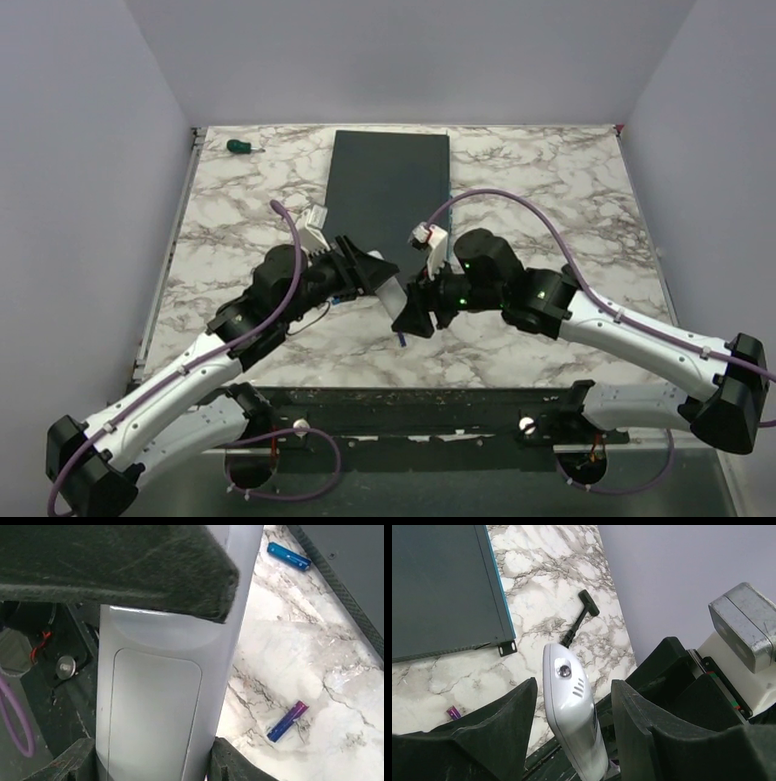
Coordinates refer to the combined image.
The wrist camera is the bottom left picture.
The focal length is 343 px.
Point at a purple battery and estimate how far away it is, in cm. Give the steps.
Pixel: (287, 721)
Endpoints: (269, 739), (304, 703)
Span in the image = √((304 - 269)² + (739 - 703)²) = 50 px
Actual span ≈ 4.3 cm
Depth = focal length · actual span / span in the image = 343 · 4.3 / 50 = 29.5 cm
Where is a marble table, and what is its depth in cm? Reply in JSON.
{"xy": [339, 768], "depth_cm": 28.8}
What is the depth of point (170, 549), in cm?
6.5
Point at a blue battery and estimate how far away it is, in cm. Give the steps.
Pixel: (289, 556)
Endpoints: (267, 546), (308, 567)
Span in the image = √((308 - 267)² + (567 - 546)²) = 46 px
Actual span ≈ 4.4 cm
Depth = focal length · actual span / span in the image = 343 · 4.4 / 46 = 32.8 cm
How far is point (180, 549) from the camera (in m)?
0.066
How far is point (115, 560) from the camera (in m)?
0.064
